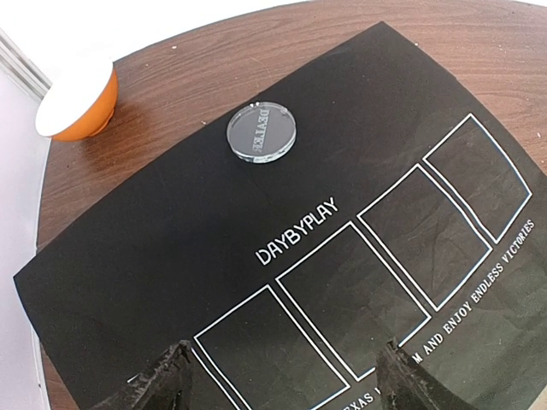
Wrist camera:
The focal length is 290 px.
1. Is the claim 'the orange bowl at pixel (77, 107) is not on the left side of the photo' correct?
no
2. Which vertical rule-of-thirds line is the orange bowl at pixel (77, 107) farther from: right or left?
right
